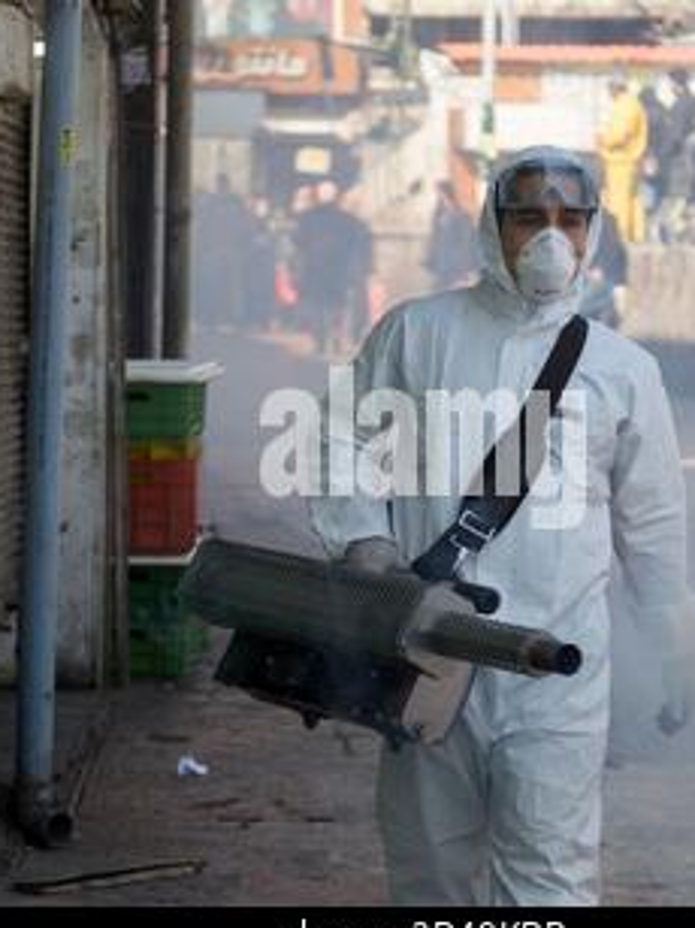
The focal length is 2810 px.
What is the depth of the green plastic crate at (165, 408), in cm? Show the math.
Endpoints: (125, 412), (205, 412)
Real span ≈ 27.6 cm
Span in the image = 205 − 125 = 80 px
Depth = focal length × real span / span in the image = 2810 × 27.6 / 80 = 969.5 cm
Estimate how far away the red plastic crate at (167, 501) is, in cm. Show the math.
Endpoints: (169, 445), (169, 556)
Real span ≈ 38.6 cm
Span in the image = 556 − 445 = 111 px
Depth = focal length × real span / span in the image = 2810 × 38.6 / 111 = 977.2 cm
